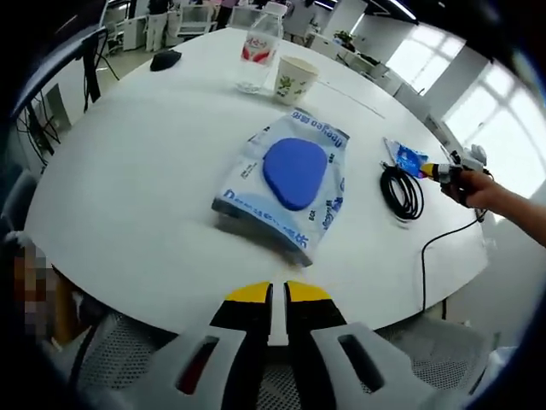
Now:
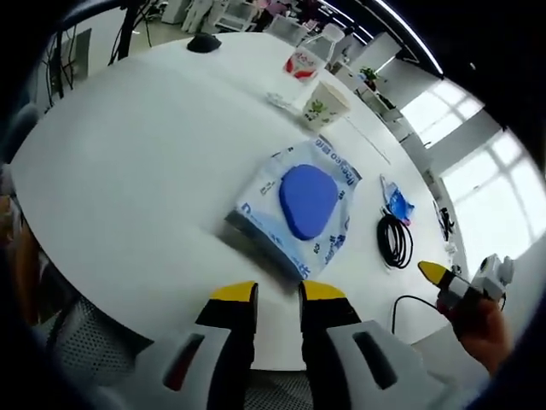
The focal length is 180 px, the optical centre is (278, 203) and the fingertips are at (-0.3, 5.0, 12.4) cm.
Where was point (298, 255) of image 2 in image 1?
[293, 226]
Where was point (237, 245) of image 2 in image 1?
[236, 231]
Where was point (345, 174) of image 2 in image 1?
[331, 137]
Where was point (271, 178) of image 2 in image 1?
[252, 161]
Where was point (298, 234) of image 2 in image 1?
[289, 206]
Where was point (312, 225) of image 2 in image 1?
[303, 194]
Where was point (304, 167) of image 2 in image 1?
[284, 142]
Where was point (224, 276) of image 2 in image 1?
[228, 262]
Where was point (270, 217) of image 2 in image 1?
[256, 196]
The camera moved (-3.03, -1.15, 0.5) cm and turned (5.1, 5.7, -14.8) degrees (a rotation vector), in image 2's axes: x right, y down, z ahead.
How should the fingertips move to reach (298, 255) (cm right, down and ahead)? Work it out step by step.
Match in image 1: (293, 226)
Lens distortion: small
With the camera's turn undone = (293, 226) rotated by (-5.1, -5.7, 14.8) degrees = (267, 243)
Parallax in x = 267 - 298 = -31 px
Pixels from centre = 267 - 278 = -11 px
Depth = (focal length * move right - pixels from centre * move ahead) / parallax = (180 * (-3.03) - (-11) * 0.5) / (-31) = (-545.4 - (-5.5)) / (-31) = -539.9 / (-31) = 17.4 cm
Right of the camera ≈ 2.1 cm
Down from the camera ≈ 5.2 cm
From the fingertips = (right, down, depth) - fingertips = (2.1, 5.2, 17.4) - (-0.3, 5.0, 12.4) = (2.4, 0.2, 5.0) cm
Is that point where the fingertips would close? no
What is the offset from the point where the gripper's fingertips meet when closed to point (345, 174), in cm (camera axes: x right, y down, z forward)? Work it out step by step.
Match in image 1: (331, 137)
Lens distortion: small
With the camera's turn undone = (331, 137) rotated by (-5.1, -5.7, 14.8) degrees = (323, 169)
Parallax in x = 323 - 345 = -22 px
Pixels from centre = 323 - 278 = 45 px
Depth = (focal length * move right - pixels from centre * move ahead) / parallax = (180 * (-3.03) - 45 * 0.5) / (-22) = (-545.4 - 22.5) / (-22) = -567.9 / (-22) = 25.8 cm
Right of the camera ≈ 10.3 cm
Down from the camera ≈ -4.3 cm
From the fingertips = (right, down, depth) - fingertips = (10.3, -4.3, 25.8) - (-0.3, 5.0, 12.4) = (10.6, -9.3, 13.4) cm
Is that point where the fingertips would close? no
